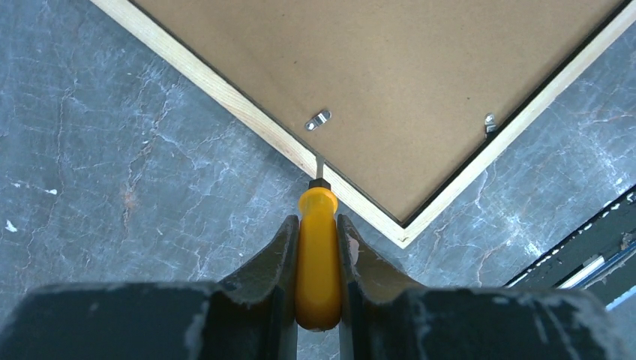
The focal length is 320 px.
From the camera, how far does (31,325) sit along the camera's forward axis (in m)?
0.032

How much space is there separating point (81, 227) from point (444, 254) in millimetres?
332

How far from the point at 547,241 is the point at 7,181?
1.619 ft

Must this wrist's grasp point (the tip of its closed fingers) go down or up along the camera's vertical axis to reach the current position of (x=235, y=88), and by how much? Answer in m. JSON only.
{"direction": "up", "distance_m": 0.087}

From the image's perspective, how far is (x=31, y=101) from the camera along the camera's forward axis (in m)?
0.233

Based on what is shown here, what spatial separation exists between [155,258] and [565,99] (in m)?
0.393

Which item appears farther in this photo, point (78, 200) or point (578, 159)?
point (578, 159)

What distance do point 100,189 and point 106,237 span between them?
0.144 ft

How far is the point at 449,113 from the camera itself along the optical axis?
0.265m

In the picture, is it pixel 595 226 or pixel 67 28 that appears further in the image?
pixel 595 226

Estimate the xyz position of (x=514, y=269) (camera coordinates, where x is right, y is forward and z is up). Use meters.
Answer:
(0.206, 0.345, -0.095)

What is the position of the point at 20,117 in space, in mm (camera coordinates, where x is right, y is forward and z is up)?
(-222, 235, 47)

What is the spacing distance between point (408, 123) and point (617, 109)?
0.206 m

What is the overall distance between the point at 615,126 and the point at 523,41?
0.140 m

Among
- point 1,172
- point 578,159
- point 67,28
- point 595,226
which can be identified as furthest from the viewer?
point 595,226

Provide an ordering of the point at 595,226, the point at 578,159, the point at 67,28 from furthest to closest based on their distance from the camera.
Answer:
the point at 595,226, the point at 578,159, the point at 67,28

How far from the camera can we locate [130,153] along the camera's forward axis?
254mm

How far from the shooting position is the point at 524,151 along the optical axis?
0.981 feet

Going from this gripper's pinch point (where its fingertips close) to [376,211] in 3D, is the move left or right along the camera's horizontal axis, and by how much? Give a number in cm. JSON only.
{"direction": "right", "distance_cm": 4.8}

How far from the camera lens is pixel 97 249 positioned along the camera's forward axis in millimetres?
278

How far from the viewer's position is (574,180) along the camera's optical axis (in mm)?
317

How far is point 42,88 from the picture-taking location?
231 millimetres

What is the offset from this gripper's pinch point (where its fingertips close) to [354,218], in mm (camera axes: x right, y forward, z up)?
(31, 149, -16)

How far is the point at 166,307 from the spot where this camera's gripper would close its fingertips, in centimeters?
11.7

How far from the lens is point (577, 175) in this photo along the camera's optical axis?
0.315 meters

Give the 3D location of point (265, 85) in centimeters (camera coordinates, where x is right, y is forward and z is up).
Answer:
(-4.3, 24.1, 7.1)

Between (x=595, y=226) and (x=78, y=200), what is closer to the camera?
(x=78, y=200)
